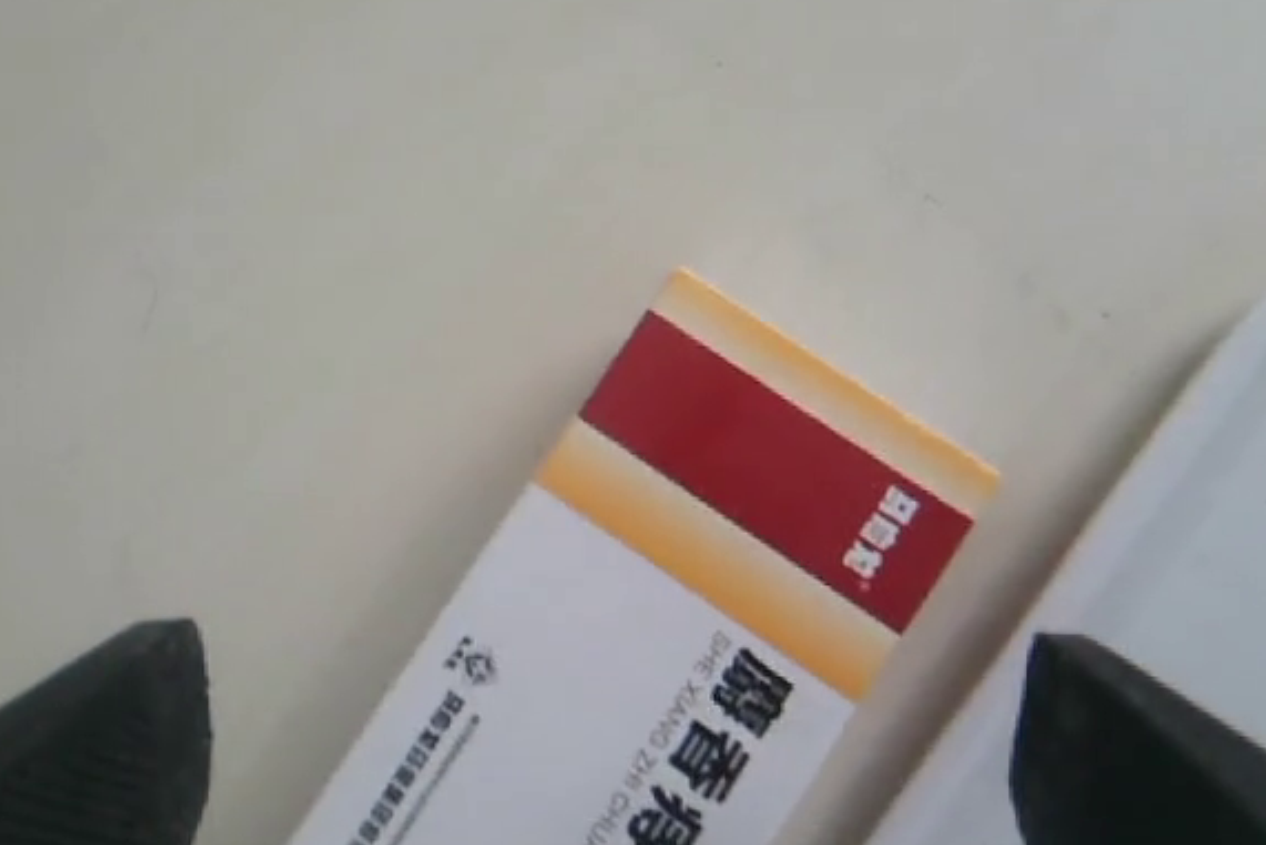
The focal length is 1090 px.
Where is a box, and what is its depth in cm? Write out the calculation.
Location: (562, 797)
Edge pixels: (448, 606), (780, 822)
Apparent span = √((780 − 448)² + (822 − 606)²) = 396 px
Actual span ≈ 5.8 cm
Depth = focal length × actual span / apparent span = 1090 × 5.8 / 396 = 16.0 cm
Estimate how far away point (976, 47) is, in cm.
20.2
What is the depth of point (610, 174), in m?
0.205
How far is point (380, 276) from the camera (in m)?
0.206
